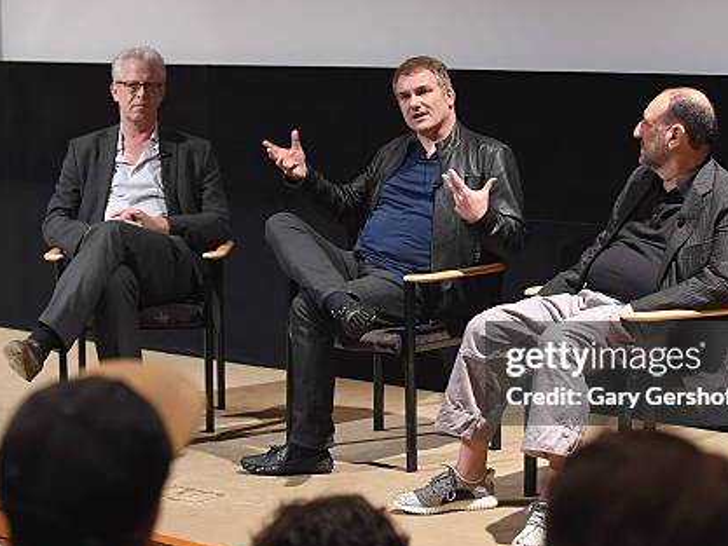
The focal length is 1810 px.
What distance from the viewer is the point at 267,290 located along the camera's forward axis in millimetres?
6839

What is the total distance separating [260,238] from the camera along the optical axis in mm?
6810

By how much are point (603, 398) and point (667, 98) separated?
0.78 meters

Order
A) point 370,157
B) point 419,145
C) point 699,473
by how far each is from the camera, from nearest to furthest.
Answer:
point 699,473
point 419,145
point 370,157

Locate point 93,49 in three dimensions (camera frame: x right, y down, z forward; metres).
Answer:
(-1.13, -0.94, 7.61)

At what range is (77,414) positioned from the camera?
1.73m

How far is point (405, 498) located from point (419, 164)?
1.08 metres

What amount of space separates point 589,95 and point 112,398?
14.1ft

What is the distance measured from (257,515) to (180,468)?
65 centimetres

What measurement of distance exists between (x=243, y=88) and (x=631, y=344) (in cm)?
277

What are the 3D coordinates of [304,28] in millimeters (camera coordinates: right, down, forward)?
(-223, -920, 6816)

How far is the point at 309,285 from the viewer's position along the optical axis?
508 cm

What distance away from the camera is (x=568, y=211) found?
5.99 metres

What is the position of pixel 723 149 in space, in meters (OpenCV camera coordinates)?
(1.11, -0.38, 5.59)

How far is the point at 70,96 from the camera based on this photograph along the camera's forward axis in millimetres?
7601

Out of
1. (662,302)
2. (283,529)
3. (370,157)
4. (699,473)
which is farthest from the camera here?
(370,157)

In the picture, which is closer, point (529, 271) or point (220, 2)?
point (529, 271)

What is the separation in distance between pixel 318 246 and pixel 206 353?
70 centimetres

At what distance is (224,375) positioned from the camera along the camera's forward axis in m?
6.17

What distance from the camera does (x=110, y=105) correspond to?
7.45m

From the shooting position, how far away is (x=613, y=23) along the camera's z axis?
5911mm

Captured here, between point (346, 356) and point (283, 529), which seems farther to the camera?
point (346, 356)

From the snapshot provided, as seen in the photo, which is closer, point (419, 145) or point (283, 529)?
point (283, 529)
